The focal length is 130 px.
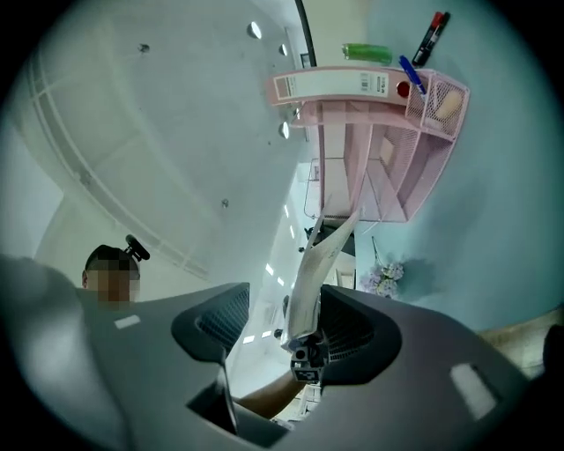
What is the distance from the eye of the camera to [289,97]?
184 millimetres

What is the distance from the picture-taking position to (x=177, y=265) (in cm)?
203.3

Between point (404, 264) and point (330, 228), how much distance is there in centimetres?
73.0

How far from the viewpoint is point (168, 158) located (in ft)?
5.968

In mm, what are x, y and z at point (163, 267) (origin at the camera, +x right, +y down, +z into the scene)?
(-2089, 830, 1778)

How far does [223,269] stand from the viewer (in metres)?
2.764

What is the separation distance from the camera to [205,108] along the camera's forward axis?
2237 mm

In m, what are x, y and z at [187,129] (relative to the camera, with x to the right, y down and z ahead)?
(-1.929, -1.827, 2.010)

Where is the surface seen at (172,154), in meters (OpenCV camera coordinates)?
(-2.033, -1.196, 1.866)

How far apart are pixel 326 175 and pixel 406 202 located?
0.609 metres

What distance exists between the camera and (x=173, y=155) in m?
1.882

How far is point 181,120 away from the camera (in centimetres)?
184.2

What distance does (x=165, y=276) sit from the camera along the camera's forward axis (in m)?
1.792

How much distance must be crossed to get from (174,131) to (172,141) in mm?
209

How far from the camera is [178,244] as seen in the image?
2.083m
